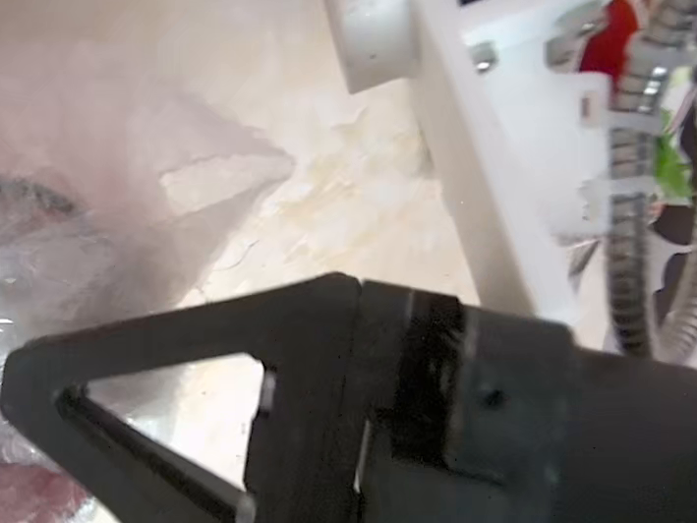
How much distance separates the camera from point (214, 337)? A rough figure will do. 122 mm.
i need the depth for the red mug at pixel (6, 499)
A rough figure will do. 144 mm.
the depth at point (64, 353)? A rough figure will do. 129 mm.
